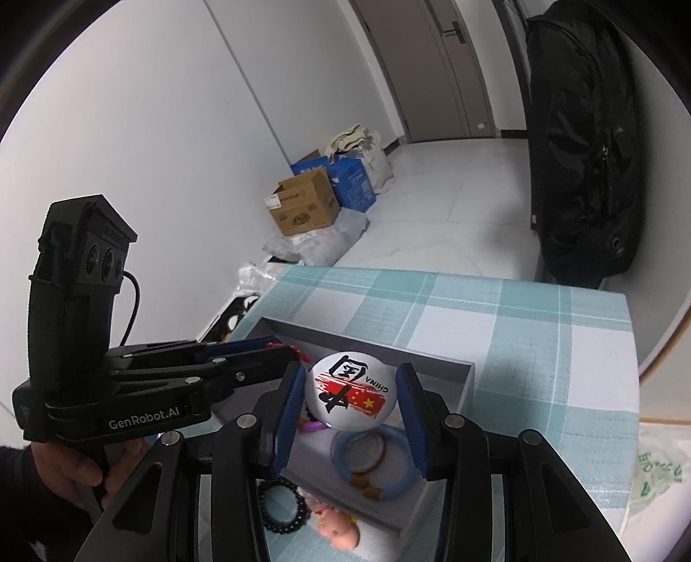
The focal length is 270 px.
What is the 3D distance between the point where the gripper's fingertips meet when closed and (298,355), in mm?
42

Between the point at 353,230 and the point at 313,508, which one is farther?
the point at 353,230

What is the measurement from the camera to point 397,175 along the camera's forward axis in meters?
1.643

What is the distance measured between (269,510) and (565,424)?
0.228 m

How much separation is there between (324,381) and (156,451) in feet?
0.257

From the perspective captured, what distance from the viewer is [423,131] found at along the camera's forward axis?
1.998 metres

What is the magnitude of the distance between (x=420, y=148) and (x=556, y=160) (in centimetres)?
205.9

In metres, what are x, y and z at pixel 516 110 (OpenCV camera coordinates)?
(1.311, -1.501, 1.407)

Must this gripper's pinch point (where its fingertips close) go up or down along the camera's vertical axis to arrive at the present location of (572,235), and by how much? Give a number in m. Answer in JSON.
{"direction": "up", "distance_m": 0.126}

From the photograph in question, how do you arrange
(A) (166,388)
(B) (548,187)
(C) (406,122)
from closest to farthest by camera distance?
(A) (166,388) → (B) (548,187) → (C) (406,122)

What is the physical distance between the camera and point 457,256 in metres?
0.912

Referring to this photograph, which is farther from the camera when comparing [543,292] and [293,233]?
[293,233]

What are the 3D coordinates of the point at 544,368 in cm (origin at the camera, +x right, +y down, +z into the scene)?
(14.7, 5.2, 16.0)

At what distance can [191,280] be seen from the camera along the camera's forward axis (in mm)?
941

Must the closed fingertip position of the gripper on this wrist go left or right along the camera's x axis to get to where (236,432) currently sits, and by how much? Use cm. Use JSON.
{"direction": "left", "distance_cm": 3.7}

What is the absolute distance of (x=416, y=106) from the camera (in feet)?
6.026

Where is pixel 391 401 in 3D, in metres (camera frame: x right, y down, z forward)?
(0.018, 0.047, 0.115)

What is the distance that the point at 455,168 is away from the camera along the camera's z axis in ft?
4.757

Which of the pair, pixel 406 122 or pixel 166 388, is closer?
pixel 166 388

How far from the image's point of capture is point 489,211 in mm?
1026

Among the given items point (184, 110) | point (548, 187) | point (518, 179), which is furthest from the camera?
point (518, 179)

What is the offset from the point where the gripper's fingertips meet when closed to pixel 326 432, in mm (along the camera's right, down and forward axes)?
(-21, 69, 64)

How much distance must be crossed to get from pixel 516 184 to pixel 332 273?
1308 mm

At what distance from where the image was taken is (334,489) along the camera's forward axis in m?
0.156

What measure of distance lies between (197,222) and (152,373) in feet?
3.392

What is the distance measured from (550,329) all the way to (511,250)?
2.603 ft

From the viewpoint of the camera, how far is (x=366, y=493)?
0.468ft
